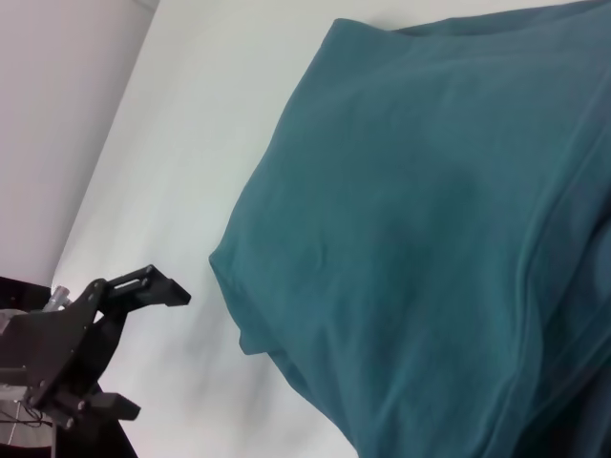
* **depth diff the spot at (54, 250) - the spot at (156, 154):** 17.1 cm.
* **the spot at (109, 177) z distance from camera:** 70.6 cm.
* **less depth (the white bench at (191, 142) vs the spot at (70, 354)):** The spot at (70, 354).
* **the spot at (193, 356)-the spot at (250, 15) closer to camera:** The spot at (193, 356).
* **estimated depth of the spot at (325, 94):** 35.4 cm.
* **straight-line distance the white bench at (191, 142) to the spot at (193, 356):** 21.4 cm.
